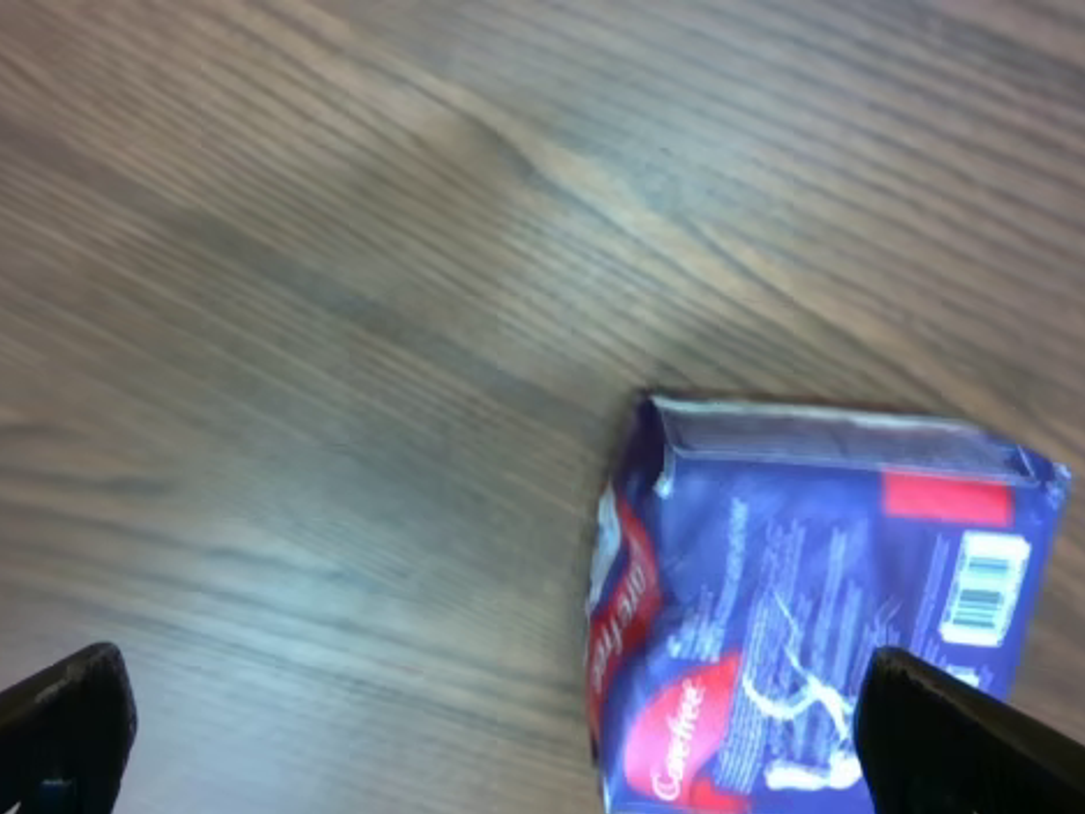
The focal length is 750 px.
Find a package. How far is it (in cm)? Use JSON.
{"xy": [824, 533], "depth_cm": 20.7}
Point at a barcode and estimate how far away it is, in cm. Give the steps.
Position in the image: (993, 553)
Edge pixels: (971, 643), (999, 535)
Span in pixels = √((999 − 971)² + (643 − 535)²) = 112 px
Real span ≈ 3.2 cm
Distance = focal length × real span ÷ span in pixels = 750 × 3.2 ÷ 112 = 21.4 cm
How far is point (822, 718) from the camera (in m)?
0.22
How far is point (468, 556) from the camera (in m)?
0.27
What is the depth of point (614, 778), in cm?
22.9
